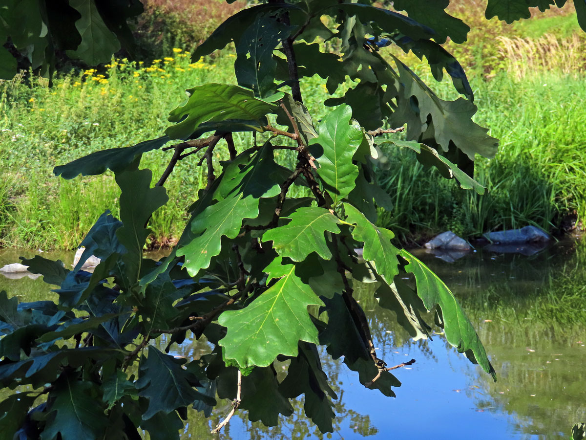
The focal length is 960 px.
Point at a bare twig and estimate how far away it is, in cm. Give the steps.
Position in the image: (234, 405)
Endpoints: (216, 433), (241, 372)
Size in the image = √((241 - 216)² + (433 - 372)²) = 66 px
Physical size ≈ 6.7 cm
Depth = focal length × physical size / size in the image = 960 × 6.7 / 66 = 97.5 cm
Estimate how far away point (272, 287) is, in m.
0.909
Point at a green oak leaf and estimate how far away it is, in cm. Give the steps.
Position in the image: (228, 209)
Endpoints: (184, 267), (271, 149)
Size in the image = √((271 - 184)² + (267 - 149)²) = 147 px
Physical size ≈ 14.3 cm
Depth = focal length × physical size / size in the image = 960 × 14.3 / 147 = 93.4 cm
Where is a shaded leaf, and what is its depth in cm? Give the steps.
Position in the image: (448, 313)
Endpoints: (404, 249), (495, 381)
Size in the image = √((495 - 404)² + (381 - 249)²) = 160 px
Physical size ≈ 15.5 cm
Depth = focal length × physical size / size in the image = 960 × 15.5 / 160 = 93.0 cm
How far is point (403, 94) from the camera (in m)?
1.206
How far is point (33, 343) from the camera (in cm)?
103.8
